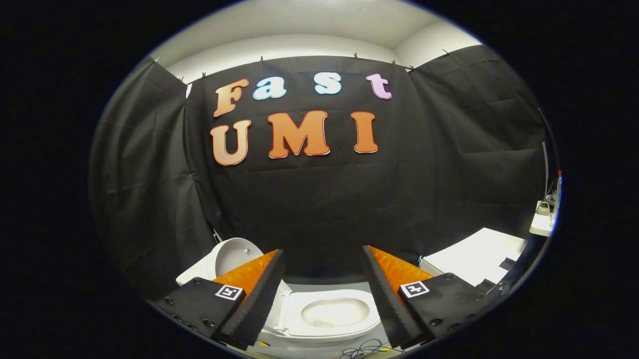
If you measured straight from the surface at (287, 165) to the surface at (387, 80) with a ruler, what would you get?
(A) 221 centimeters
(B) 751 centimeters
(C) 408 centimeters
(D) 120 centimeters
D
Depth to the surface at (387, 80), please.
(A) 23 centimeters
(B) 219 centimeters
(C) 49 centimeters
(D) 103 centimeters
D
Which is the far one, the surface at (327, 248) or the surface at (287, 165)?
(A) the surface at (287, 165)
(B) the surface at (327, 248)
B
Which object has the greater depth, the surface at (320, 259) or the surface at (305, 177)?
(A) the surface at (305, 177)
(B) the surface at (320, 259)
B
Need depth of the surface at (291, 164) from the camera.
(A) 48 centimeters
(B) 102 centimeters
B
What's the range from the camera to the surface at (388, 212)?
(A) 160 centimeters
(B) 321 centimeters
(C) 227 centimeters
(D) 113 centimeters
D
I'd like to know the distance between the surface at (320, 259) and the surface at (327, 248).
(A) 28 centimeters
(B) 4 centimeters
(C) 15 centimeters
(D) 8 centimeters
C
